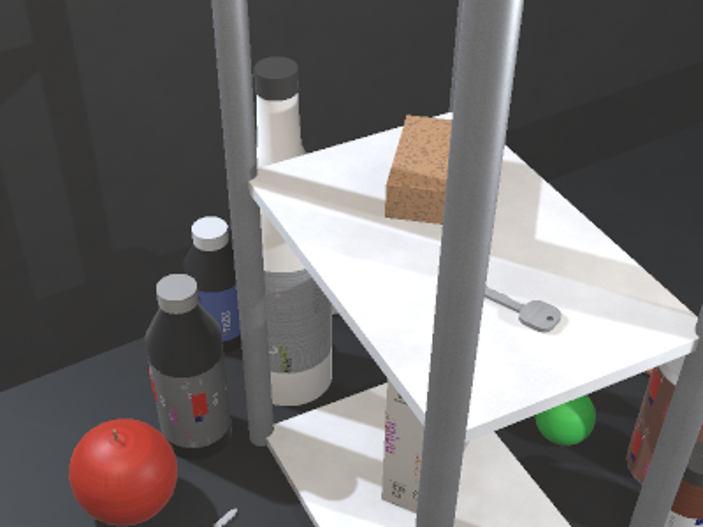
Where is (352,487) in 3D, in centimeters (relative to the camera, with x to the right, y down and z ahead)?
(0.1, 17.5, 80.8)

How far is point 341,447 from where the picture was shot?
83.9cm

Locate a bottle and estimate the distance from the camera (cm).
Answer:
(215,276), 87.7 cm

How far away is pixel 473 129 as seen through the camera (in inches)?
15.30

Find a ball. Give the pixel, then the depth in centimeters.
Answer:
(568, 422), 82.6 centimeters

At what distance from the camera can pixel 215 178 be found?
49.52 inches

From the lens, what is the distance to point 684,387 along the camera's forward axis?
0.596 metres

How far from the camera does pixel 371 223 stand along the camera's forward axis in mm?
647

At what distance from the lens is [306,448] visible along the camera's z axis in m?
0.837

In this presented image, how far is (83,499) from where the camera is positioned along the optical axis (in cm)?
75.1

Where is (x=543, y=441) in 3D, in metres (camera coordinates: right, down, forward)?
(0.158, 0.147, 0.859)

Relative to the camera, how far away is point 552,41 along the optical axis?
56.67 inches
